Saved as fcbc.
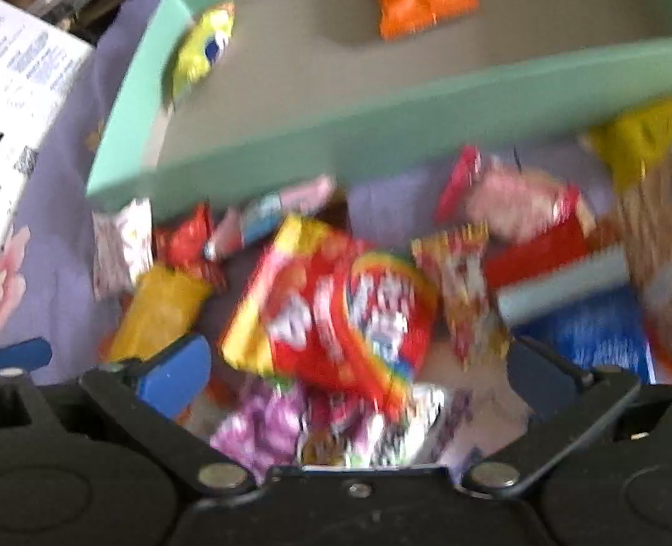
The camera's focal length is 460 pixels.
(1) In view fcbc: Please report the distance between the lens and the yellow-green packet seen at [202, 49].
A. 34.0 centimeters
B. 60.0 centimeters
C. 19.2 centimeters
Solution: A.
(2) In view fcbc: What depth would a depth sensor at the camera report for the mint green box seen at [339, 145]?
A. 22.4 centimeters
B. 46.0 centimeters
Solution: A.
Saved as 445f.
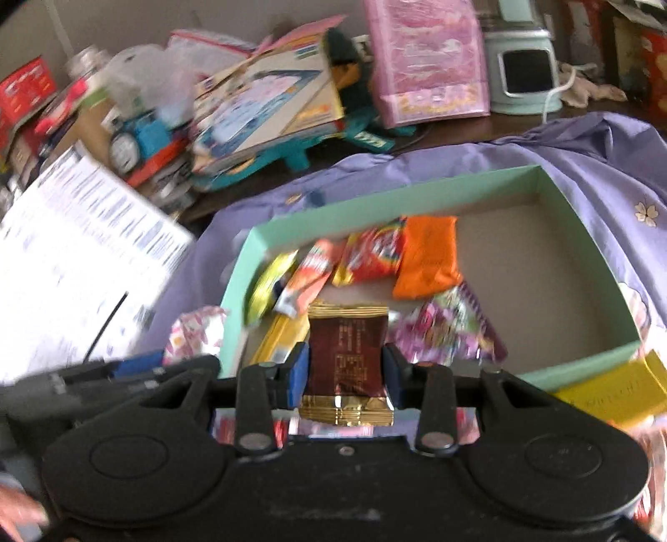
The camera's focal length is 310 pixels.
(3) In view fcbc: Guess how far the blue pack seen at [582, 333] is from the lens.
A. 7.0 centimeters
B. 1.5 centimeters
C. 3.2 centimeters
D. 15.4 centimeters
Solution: D.
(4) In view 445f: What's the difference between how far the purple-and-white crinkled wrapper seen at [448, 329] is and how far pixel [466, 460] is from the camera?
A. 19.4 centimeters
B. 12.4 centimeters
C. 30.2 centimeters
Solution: A.
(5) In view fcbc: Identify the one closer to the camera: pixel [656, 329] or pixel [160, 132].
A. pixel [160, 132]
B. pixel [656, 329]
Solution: B.
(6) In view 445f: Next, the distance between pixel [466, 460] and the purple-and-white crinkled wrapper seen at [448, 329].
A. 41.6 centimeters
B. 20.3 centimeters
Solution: B.
